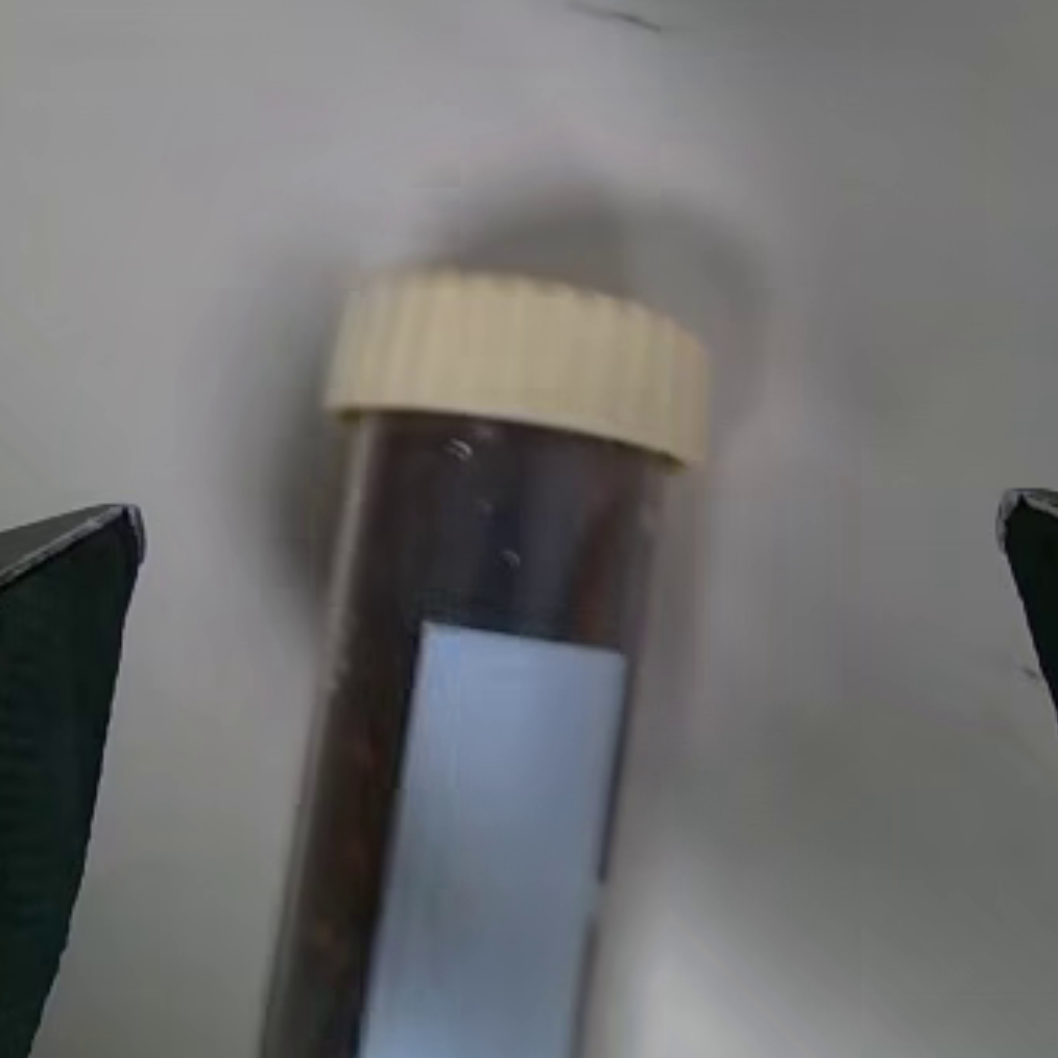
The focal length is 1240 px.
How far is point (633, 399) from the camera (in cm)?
10.8
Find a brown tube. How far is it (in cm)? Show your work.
Location: (461, 780)
Endpoints: (318, 727), (614, 760)
Span in pixels = √((614 - 318)² + (760 - 727)²) = 298 px
Real span ≈ 2.5 cm
Depth = focal length × real span / span in pixels = 1240 × 2.5 / 298 = 10.4 cm
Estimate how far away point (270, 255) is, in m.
0.129
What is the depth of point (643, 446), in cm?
10.8
